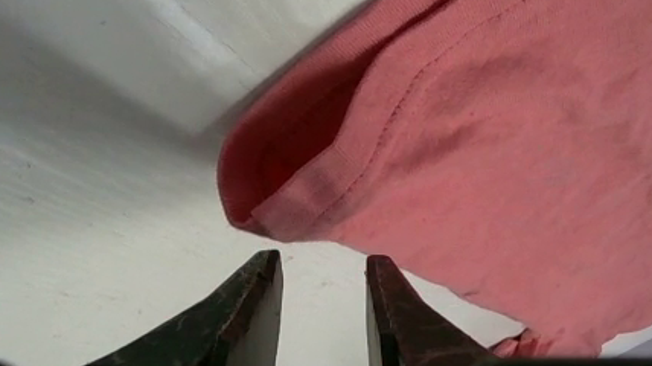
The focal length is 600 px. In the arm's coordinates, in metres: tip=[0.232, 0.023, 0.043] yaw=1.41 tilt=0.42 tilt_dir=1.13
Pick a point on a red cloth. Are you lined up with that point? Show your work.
Red cloth: pixel (546, 124)
Spot straight below the gripper: (296, 210)
Gap right in the image ≈ 0.086 m
Gap up in the image ≈ -0.012 m (as if seen from straight overhead; perspective puts the point's pixel above the landing spot)
Image right, in the arm's axes = (cos(yaw), sin(yaw)) = (cos(1.41), sin(1.41)) = (0.160, 0.987)
Image up, in the arm's axes = (-sin(yaw), cos(yaw)) = (-0.987, 0.160)
Move = gap right × image right + gap up × image up = 0.086 × (0.160, 0.987) + (-0.012) × (-0.987, 0.160) = (0.026, 0.083) m
Target = tip + move = (0.232, 0.023) + (0.026, 0.083) = (0.258, 0.106) m
Length of the move = √(0.026² + 0.083²) = 0.087 m
Lined up (within 0.02 m)? 0.087 ≥ 0.02, so no
